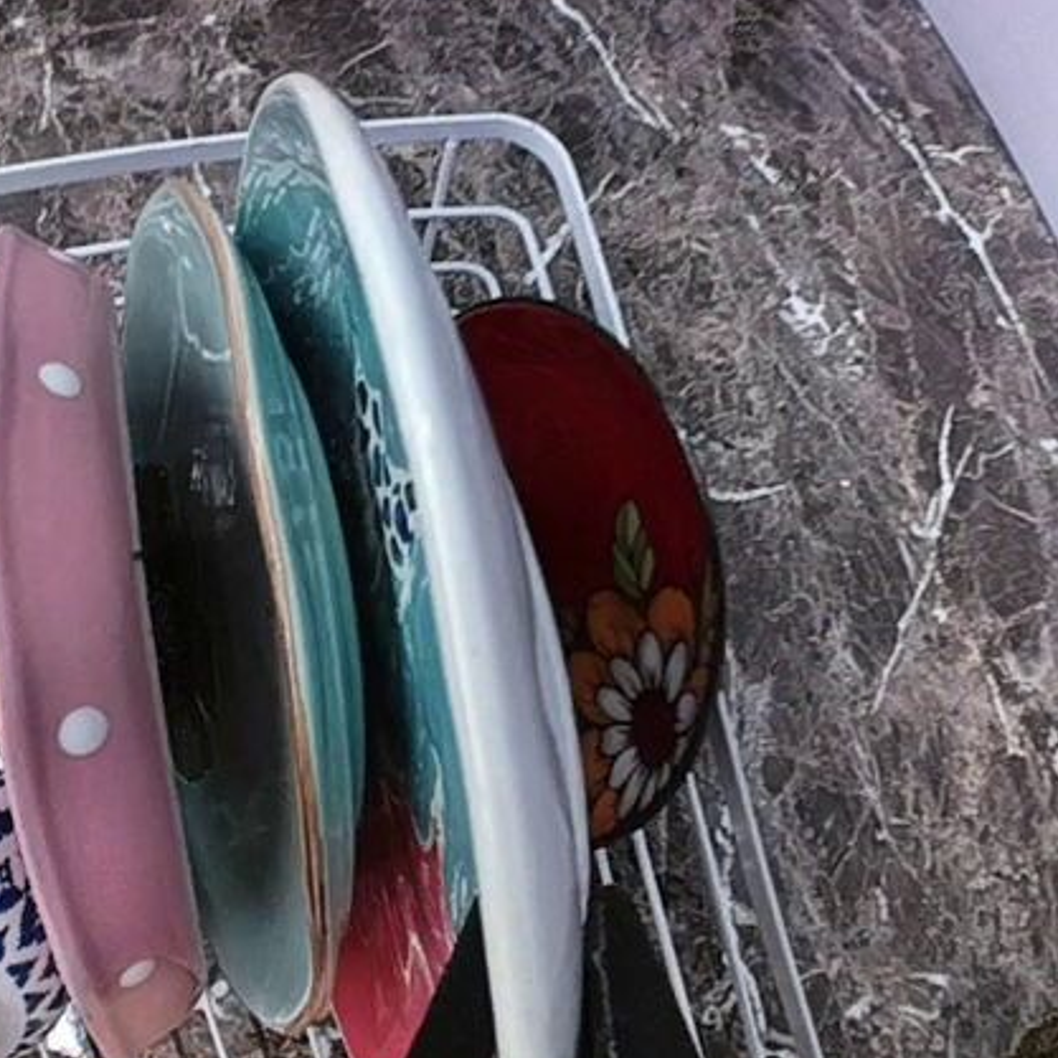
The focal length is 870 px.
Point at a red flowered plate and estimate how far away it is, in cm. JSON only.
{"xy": [600, 465], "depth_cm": 22.5}
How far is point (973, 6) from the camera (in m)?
0.547
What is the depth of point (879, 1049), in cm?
30.0
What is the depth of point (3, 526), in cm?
10.6
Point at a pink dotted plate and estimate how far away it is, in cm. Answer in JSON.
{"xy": [57, 536], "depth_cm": 11.2}
